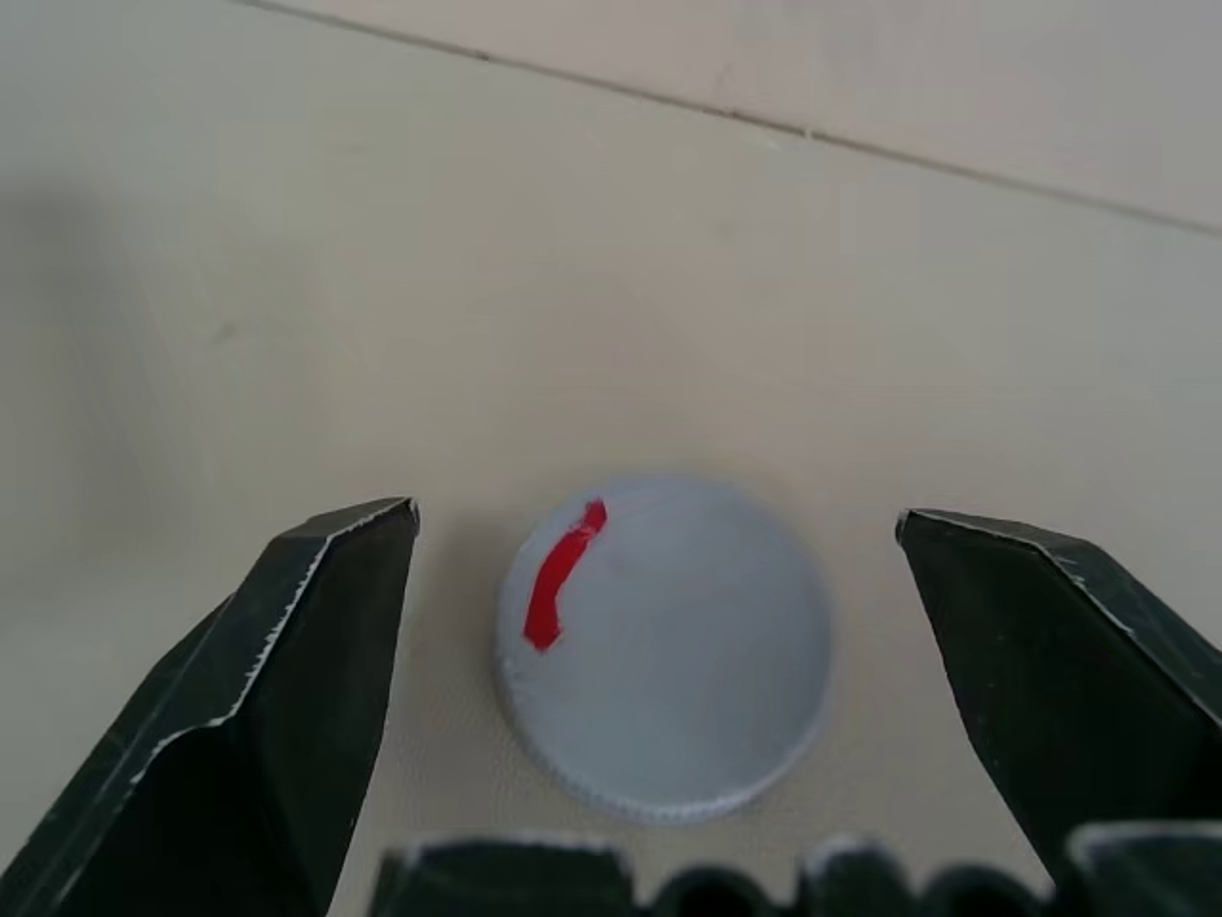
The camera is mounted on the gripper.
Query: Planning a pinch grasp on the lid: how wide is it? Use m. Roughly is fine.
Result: 0.05 metres
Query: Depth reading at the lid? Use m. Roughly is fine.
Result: 0.10 metres
